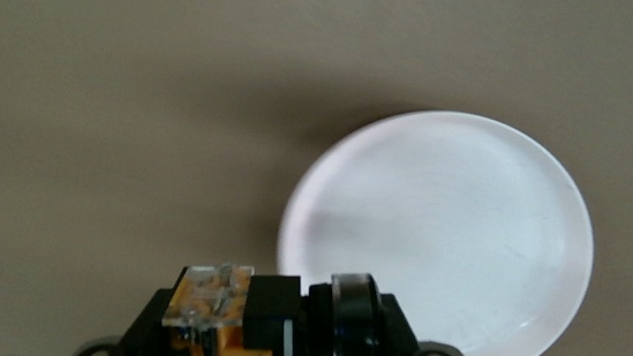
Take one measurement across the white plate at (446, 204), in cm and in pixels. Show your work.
Real span ≈ 17.8 cm
Edge pixels: (315, 163), (583, 292)
Span in the image = sqrt((583 - 315)^2 + (292 - 163)^2) = 297 px
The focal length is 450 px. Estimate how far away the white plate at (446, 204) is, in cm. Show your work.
Depth = focal length * real span / span in the image = 450 * 17.8 / 297 = 27.0 cm
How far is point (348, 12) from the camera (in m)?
0.259
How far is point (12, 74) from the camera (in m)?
0.283
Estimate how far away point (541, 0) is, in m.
0.249
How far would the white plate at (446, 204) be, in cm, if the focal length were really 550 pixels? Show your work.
Depth = focal length * real span / span in the image = 550 * 17.8 / 297 = 33.0 cm
